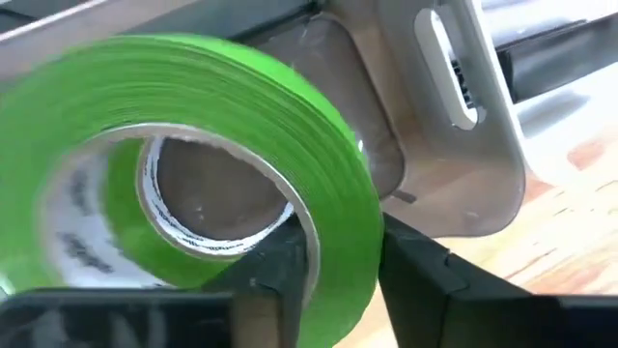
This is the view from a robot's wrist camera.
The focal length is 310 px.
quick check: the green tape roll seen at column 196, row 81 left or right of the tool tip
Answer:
Relative to the end effector, the green tape roll seen at column 196, row 81 falls on the left.
